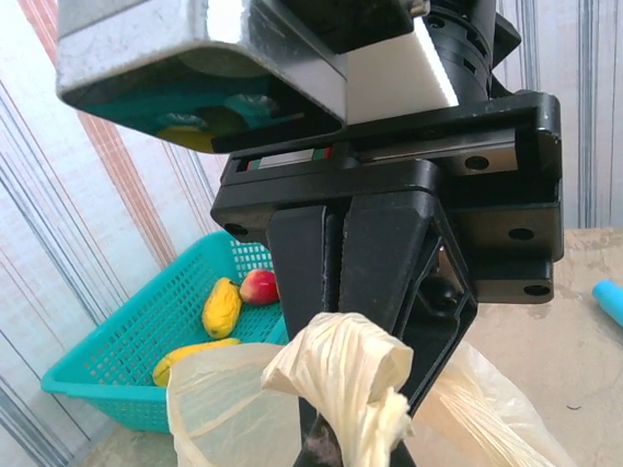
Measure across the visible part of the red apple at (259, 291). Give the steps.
Physical size: about 5.5 cm
Edges: (259, 269), (259, 305)
Size in pixels = 305 - 269 = 36 px
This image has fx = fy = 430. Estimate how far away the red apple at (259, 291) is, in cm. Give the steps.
Depth = focal length * physical size / size in pixels = 430 * 5.5 / 36 = 65.7 cm
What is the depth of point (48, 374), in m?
0.446
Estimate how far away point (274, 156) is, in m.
0.131
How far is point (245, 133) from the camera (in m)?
0.091
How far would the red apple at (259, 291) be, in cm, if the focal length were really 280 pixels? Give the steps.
Depth = focal length * physical size / size in pixels = 280 * 5.5 / 36 = 42.8 cm
